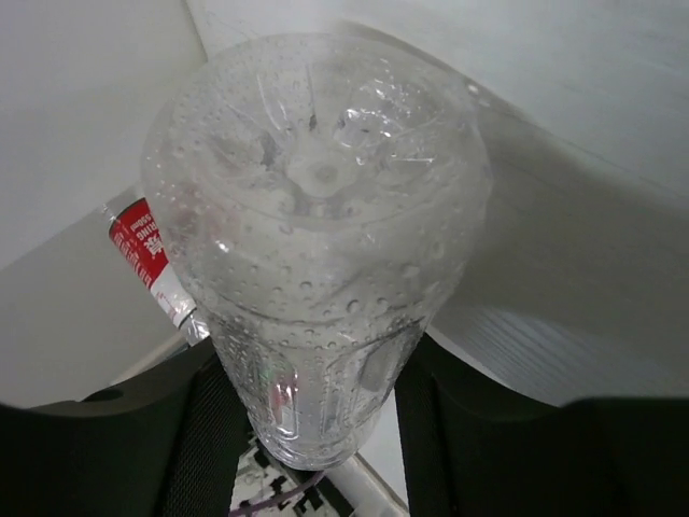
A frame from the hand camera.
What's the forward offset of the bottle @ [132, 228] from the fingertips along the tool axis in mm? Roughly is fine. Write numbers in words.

one hundred twenty-eight millimetres

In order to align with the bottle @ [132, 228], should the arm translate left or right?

left

